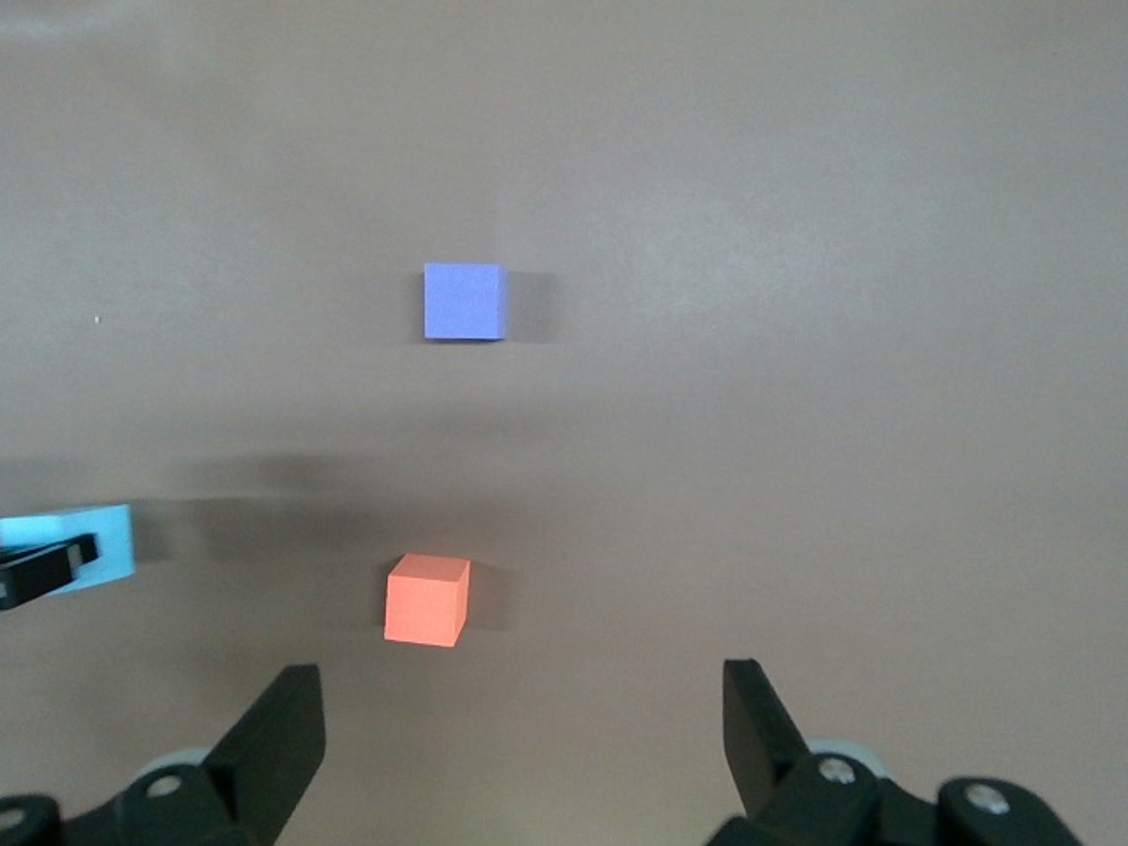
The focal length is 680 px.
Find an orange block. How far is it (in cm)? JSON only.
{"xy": [429, 589], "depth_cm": 59.2}
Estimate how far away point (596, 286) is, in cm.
60.6
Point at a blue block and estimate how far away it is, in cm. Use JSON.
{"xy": [464, 295], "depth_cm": 54.9}
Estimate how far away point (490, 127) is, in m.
0.59
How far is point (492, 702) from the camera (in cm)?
67.1
